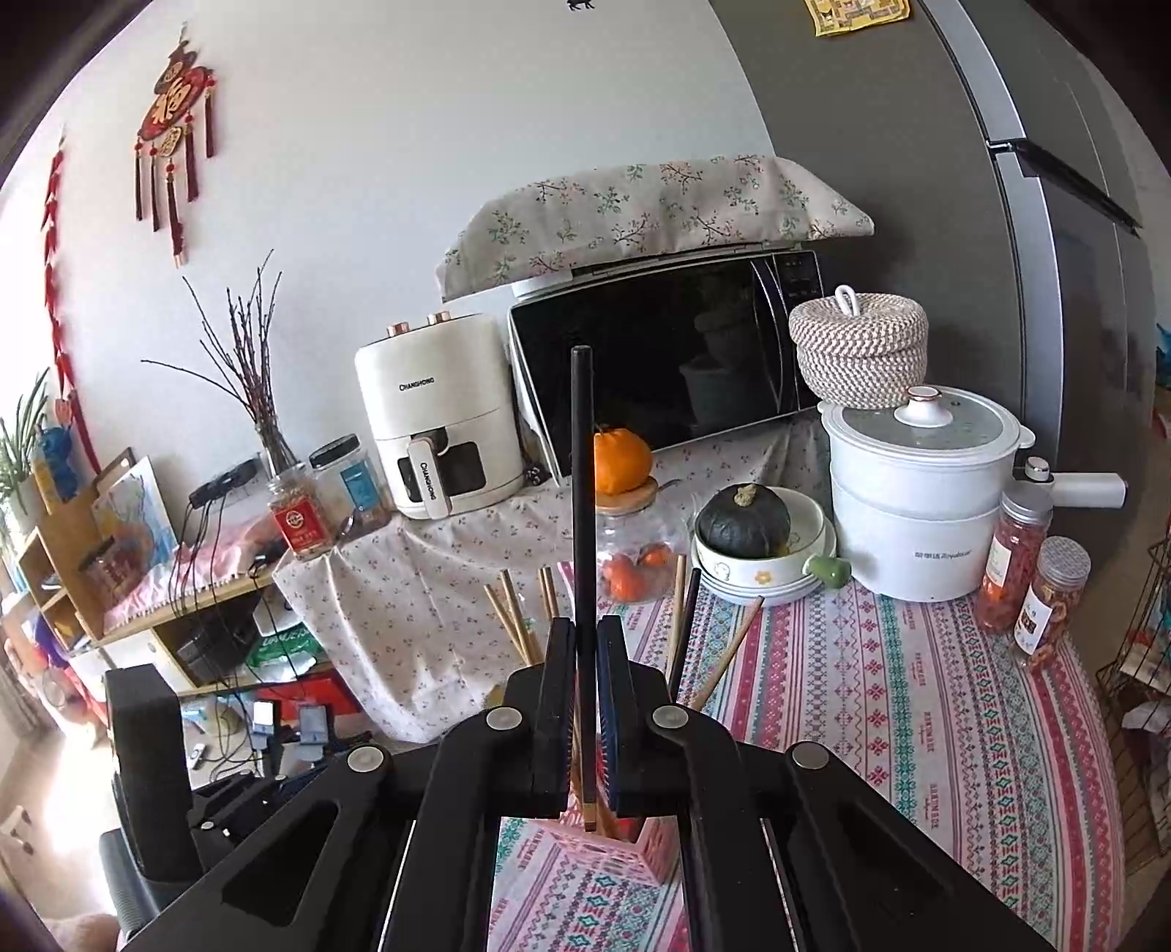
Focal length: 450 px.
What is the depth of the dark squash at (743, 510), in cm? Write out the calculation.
True span ≈ 7.7 cm
Endpoints: (743, 484), (743, 558)
Apparent span = 558 - 484 = 74 px
Distance = focal length × true span / apparent span = 450 × 7.7 / 74 = 46.8 cm
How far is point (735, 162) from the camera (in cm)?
43.2
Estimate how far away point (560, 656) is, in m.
0.103
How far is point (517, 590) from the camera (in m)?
0.728
